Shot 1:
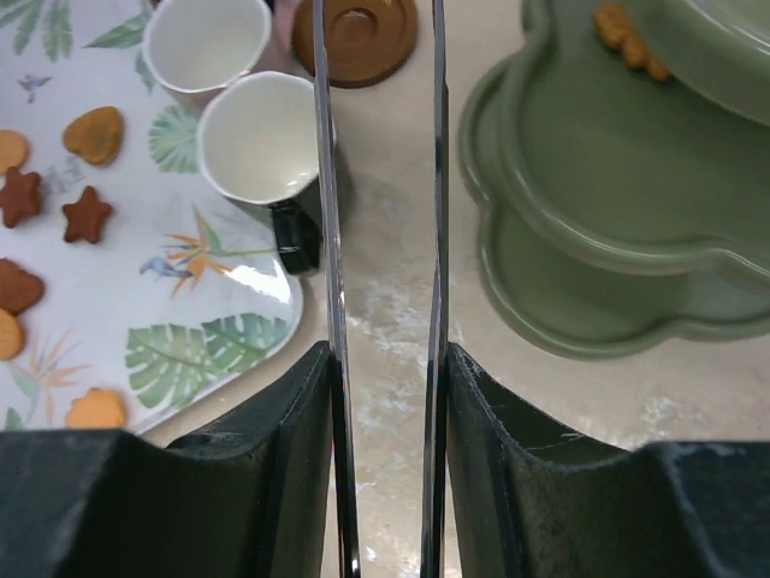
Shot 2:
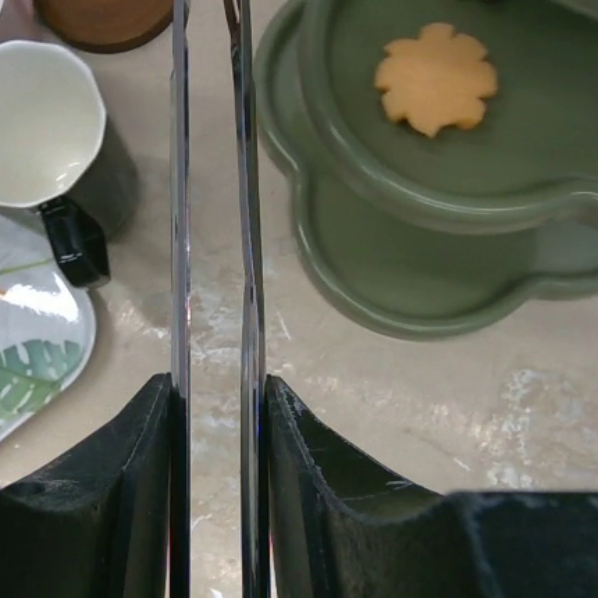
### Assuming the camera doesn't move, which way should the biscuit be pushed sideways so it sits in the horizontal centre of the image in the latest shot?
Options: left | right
left

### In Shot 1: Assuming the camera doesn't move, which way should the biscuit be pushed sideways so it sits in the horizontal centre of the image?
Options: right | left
right

